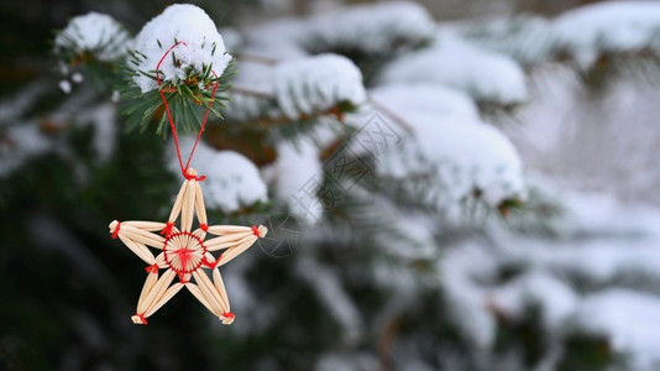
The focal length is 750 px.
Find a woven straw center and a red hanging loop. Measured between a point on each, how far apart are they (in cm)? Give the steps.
Woven straw center: pixel (184, 252), depth ≈ 29.2 cm
Red hanging loop: pixel (172, 121), depth ≈ 28.1 cm
Difference across the image ≈ 5.0 cm
Depth difference = 29.2 - 28.1 = 1.1 cm
Straight-line distance = sqrt(difference across the image^2 + depth difference^2) = sqrt(5.0^2 + 1.1^2) = 5.1 cm
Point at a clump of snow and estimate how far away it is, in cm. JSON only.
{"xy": [461, 71], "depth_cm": 48.7}
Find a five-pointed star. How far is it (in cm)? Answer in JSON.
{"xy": [184, 254], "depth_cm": 29.2}
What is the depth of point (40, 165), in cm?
44.1
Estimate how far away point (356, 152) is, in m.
0.427
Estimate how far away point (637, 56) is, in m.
0.539
